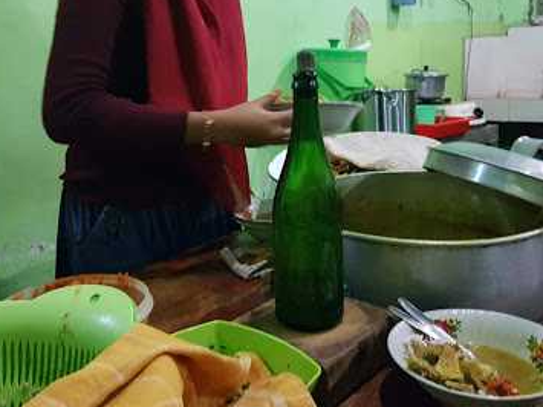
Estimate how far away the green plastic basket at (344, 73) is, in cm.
198.6
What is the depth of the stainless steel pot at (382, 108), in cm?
207.2
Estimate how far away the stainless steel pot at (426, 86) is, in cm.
249.2
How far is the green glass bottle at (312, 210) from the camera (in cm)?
66.5
